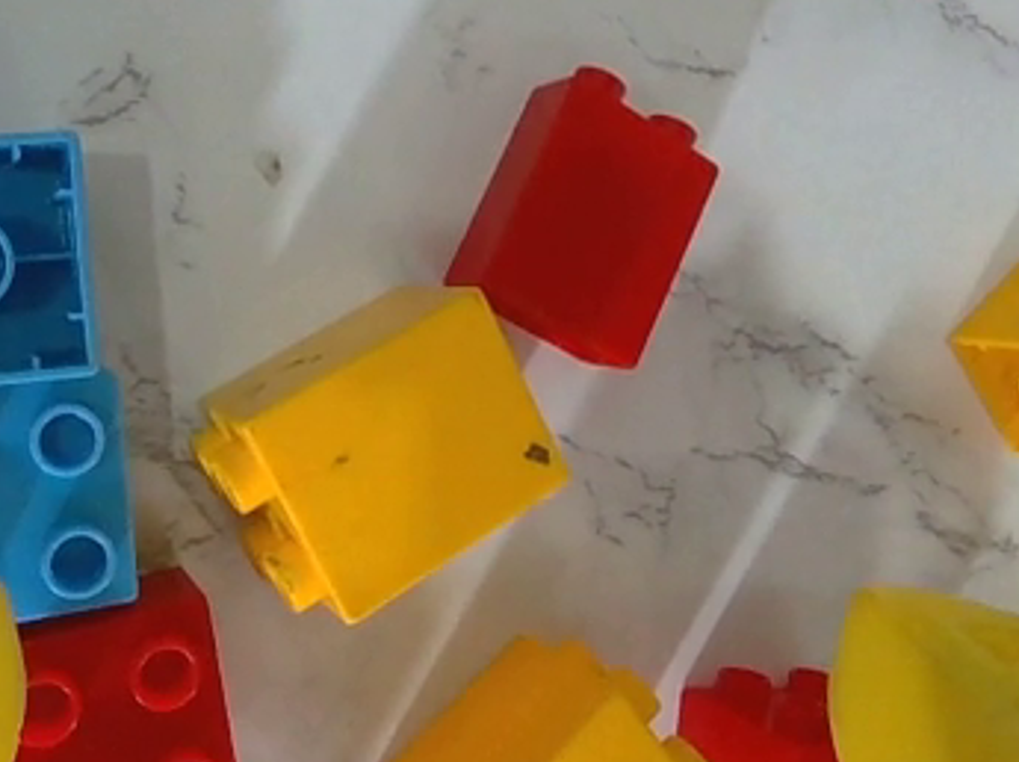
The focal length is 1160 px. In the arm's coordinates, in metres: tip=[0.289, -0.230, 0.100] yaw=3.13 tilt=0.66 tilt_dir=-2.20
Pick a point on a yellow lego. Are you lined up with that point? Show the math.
Yellow lego: pixel (391, 441)
Spot straight below the gripper: (232, 507)
Offset right in the image ≈ 0.021 m
Offset up in the image ≈ 0.009 m
Image right, in the arm's axes = (cos(yaw), sin(yaw)) = (cos(3.13), sin(3.13)) = (-1.000, 0.012)
Image up, in the arm's axes = (-sin(yaw), cos(yaw)) = (-0.012, -1.000)
Move = offset right × image right + offset up × image up = 0.021 × (-1.000, 0.012) + 0.009 × (-0.012, -1.000) = (-0.021, -0.009) m
Goal = tip + move = (0.289, -0.230) + (-0.021, -0.009) = (0.268, -0.239) m
Distance to move = √((-0.021)² + (-0.009)²) = 0.023 m
Lined up (within 0.02 m)? 0.023 ≥ 0.02, so no
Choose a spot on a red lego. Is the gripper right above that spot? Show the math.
Red lego: pixel (592, 199)
Spot straight below the gripper: (232, 507)
Offset right in the image ≈ 0.061 m
Offset up in the image ≈ 0.044 m
Image right, in the arm's axes = (cos(yaw), sin(yaw)) = (cos(3.13), sin(3.13)) = (-1.000, 0.012)
Image up, in the arm's axes = (-sin(yaw), cos(yaw)) = (-0.012, -1.000)
Move = offset right × image right + offset up × image up = 0.061 × (-1.000, 0.012) + 0.044 × (-0.012, -1.000) = (-0.062, -0.043) m
Goal = tip + move = (0.289, -0.230) + (-0.062, -0.043) = (0.227, -0.273) m
Distance to move = √((-0.062)² + (-0.043)²) = 0.075 m
Lined up (within 0.02 m)? 0.075 ≥ 0.02, so no
